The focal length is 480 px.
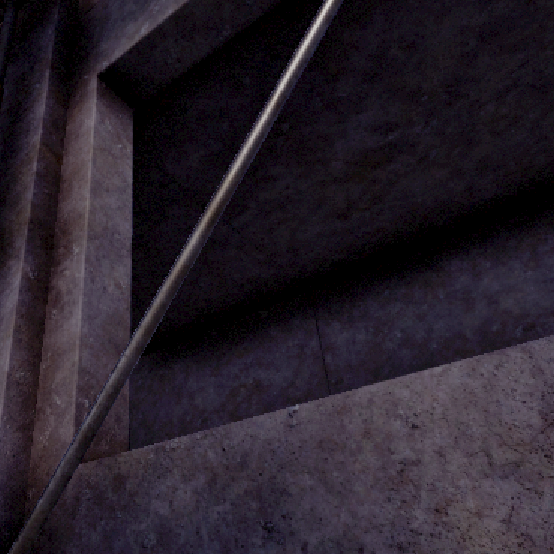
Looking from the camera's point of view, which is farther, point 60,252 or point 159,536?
point 60,252

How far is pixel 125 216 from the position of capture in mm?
2524

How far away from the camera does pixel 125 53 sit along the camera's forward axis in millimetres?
2708

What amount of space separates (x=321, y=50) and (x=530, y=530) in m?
3.23

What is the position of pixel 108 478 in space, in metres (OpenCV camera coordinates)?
(-0.58, 0.69, 1.54)

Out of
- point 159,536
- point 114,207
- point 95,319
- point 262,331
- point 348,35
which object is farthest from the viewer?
point 262,331

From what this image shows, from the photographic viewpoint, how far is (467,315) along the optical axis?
5205 millimetres

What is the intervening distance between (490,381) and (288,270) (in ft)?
15.6

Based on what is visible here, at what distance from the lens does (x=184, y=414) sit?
656cm

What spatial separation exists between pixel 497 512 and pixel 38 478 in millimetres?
1575

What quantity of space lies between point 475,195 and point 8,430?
4725 mm

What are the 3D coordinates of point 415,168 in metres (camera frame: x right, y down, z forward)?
(1.24, -0.98, 4.62)

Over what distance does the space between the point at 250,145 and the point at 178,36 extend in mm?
1665

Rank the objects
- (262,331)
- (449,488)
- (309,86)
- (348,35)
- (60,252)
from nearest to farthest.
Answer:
(449,488) → (60,252) → (348,35) → (309,86) → (262,331)

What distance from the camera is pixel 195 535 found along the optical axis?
1.29 m

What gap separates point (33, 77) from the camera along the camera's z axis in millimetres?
2914

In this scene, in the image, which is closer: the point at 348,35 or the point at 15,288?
the point at 15,288

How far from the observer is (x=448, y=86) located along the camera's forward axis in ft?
12.7

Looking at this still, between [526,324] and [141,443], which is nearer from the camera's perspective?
[526,324]

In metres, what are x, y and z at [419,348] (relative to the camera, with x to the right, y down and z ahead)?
(1.52, 0.79, 5.31)

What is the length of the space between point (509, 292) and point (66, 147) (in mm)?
4380

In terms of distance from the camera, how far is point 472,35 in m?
3.55

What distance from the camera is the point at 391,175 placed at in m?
4.65
